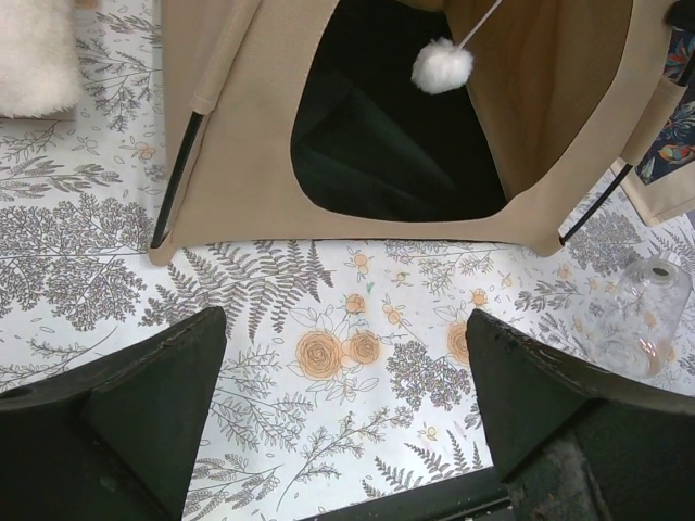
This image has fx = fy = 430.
From which side should air be blown at the tan fabric at pixel (563,84) to move it away from the photo's middle, right or left?
[A] left
[B] right
=> [A] left
When pixel columns are numbered from the right, which object has the smaller column index, the tent or the white pom-pom?
[A] the white pom-pom
[B] the tent
=> [A] the white pom-pom
Listing them left to right as the camera sees them, which should I name first, the white pom-pom or the tent?
[A] the tent
[B] the white pom-pom
=> [A] the tent
